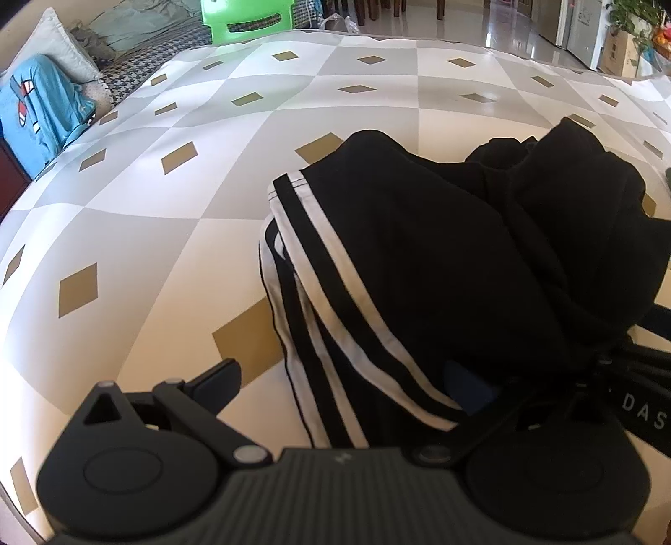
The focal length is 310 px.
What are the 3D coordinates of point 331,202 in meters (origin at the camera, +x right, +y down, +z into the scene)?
(-0.005, -0.041, 0.145)

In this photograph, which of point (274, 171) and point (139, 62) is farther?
point (139, 62)

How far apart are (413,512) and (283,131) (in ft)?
1.10

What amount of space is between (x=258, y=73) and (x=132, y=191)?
1.143 feet

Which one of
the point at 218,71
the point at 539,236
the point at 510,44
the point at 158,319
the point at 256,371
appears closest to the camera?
the point at 539,236

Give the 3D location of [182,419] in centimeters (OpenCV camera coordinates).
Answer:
(-4.2, 3.4, 6.9)

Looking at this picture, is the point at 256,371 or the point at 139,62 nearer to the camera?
the point at 256,371

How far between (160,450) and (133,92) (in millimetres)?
827

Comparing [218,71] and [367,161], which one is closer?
[367,161]

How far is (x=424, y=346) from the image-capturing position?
126 millimetres

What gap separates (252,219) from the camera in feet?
0.75

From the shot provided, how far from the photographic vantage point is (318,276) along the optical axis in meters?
0.14

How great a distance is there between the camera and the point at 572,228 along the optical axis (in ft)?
0.33

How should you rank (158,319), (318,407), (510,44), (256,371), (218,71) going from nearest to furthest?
(318,407) → (256,371) → (158,319) → (218,71) → (510,44)

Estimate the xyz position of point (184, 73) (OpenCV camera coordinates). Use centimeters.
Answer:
(-36.4, -49.7, 52.3)

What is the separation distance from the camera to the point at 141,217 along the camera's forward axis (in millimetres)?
244

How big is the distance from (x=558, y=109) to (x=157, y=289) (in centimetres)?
55.0

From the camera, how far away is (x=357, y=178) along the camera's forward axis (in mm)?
145

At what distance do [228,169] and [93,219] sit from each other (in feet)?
0.52

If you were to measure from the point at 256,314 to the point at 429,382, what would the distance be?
10.9 centimetres

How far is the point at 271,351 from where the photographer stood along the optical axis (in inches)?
6.73

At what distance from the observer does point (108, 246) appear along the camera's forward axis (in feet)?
0.73

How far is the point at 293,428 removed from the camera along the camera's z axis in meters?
0.14
